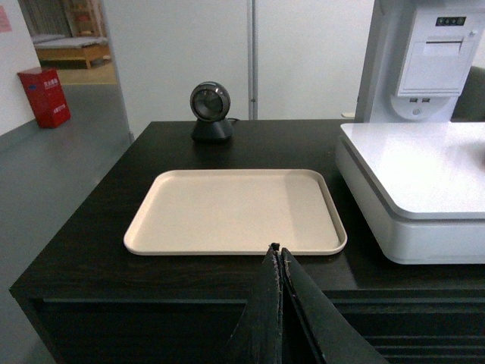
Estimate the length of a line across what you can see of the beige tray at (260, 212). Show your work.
Physical size ≈ 30.4 cm
Opposite edges: (137, 212), (336, 212)
Size in the image = 336 - 137 = 199 px
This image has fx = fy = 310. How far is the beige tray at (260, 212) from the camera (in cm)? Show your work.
Depth = focal length × physical size / size in the image = 310 × 30.4 / 199 = 47.4 cm
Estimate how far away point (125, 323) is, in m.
0.38
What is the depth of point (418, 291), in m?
0.35
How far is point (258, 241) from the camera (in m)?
0.42
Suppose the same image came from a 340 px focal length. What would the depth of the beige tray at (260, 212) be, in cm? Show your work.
Depth = focal length × physical size / size in the image = 340 × 30.4 / 199 = 51.9 cm
